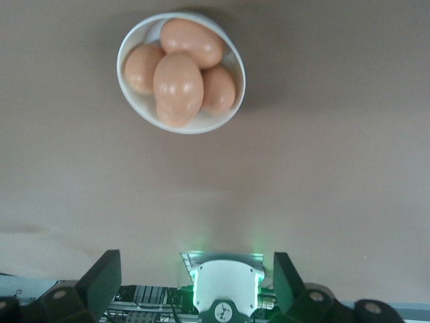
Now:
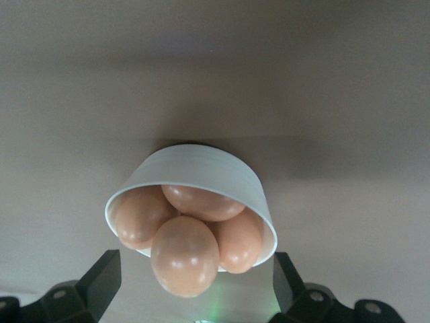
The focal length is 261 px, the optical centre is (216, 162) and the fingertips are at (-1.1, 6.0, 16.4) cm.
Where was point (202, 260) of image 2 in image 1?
[191, 90]
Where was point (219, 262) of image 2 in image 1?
[203, 102]
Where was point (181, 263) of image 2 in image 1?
[174, 89]
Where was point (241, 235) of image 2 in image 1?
[221, 83]
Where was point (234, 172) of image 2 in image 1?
[215, 25]
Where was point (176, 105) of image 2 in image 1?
out of view
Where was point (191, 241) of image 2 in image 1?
[183, 70]
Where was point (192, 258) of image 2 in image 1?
[183, 85]
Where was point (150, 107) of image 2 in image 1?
out of view
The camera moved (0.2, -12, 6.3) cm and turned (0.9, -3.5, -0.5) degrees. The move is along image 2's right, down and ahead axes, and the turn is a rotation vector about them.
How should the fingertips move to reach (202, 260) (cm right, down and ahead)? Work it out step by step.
Match in image 1: (191, 90)
Lens distortion: small
With the camera's turn undone = (191, 90) rotated by (-0.9, 3.5, 0.5) degrees = (208, 95)
Parallax in y = 95 - 260 = -165 px
Pixels from centre = 95 - 162 = -67 px
Depth = (focal length · move down - pixels from centre · move ahead) / parallax = (261 · (-12) - (-67) · 6.3) / (-165) = (-3132 - (-422.1)) / (-165) = -2709.9 / (-165) = 16.4 cm
Right of the camera = (x - centre x) · depth / focal length = (202 - 216) · 16.4 / 261 = -0.9 cm
Down from the camera = (y - centre y) · depth / focal length = (260 - 162) · 16.4 / 261 = 6.2 cm
From the fingertips = (right, down, depth) - fingertips = (-0.9, 6.2, 16.4) - (-1.1, 6.0, 16.4) = (0.2, 0.2, 0.0) cm
If I closed now, would that point be between the fingertips? yes
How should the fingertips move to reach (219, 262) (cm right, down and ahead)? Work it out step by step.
Match in image 1: (203, 102)
Lens distortion: small
With the camera's turn undone = (203, 102) rotated by (-0.9, 3.5, 0.5) degrees = (219, 106)
Parallax in y = 106 - 262 = -156 px
Pixels from centre = 106 - 162 = -56 px
Depth = (focal length · move down - pixels from centre · move ahead) / parallax = (261 · (-12) - (-56) · 6.3) / (-156) = (-3132 - (-352.8)) / (-156) = -2779.2 / (-156) = 17.8 cm
Right of the camera = (x - centre x) · depth / focal length = (219 - 216) · 17.8 / 261 = 0.2 cm
Down from the camera = (y - centre y) · depth / focal length = (262 - 162) · 17.8 / 261 = 6.8 cm
From the fingertips = (right, down, depth) - fingertips = (0.2, 6.8, 17.8) - (-1.1, 6.0, 16.4) = (1.3, 0.8, 1.4) cm
If I closed now, would that point be between the fingertips? maybe
